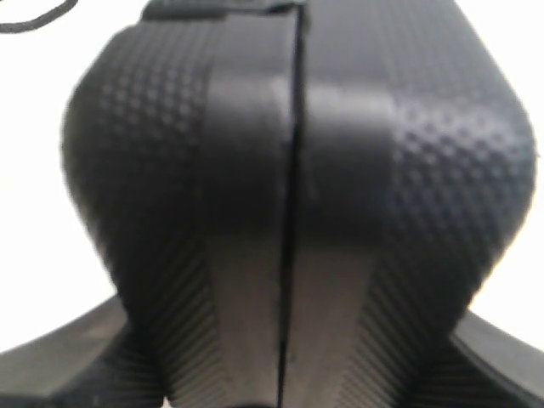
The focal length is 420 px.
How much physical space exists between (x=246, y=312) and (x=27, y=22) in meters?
0.409

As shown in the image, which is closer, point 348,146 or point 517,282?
point 348,146

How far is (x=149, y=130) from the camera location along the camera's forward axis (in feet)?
0.158

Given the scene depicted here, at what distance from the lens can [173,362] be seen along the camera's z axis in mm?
63

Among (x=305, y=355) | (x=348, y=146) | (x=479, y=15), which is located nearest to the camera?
(x=348, y=146)

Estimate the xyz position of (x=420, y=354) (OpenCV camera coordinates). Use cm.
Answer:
(2.4, 2.7, 6.8)

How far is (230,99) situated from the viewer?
47 millimetres

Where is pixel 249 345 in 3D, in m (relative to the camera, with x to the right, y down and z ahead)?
(-0.004, 0.026, 0.068)

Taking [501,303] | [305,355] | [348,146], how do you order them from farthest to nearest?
[501,303]
[305,355]
[348,146]

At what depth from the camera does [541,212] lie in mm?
468

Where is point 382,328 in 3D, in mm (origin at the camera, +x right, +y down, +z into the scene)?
(16, 21, 62)

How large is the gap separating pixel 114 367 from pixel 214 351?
15 millimetres

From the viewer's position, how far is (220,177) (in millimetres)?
48

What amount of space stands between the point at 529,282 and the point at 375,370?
0.387 m

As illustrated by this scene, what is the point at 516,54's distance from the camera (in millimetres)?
531

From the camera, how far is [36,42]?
0.359 meters

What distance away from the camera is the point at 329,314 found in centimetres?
6.1

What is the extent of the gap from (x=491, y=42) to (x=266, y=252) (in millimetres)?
583

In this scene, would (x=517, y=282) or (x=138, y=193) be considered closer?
(x=138, y=193)

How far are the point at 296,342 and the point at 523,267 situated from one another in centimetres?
40.0

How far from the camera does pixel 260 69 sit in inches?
1.86

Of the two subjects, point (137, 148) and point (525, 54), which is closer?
point (137, 148)

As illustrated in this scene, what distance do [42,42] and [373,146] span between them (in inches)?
15.61
